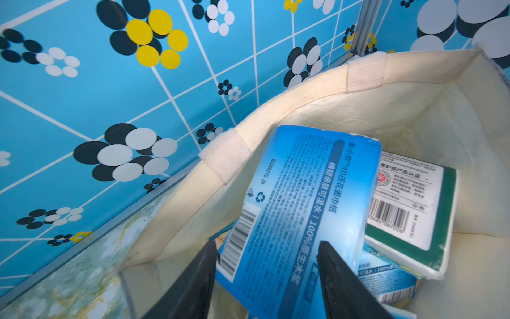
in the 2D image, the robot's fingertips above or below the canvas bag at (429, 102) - below
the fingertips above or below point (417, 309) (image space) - above
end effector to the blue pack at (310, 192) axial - 4.2 centimetres
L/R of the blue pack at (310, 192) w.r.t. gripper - right
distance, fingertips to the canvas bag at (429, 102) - 22.4 centimetres
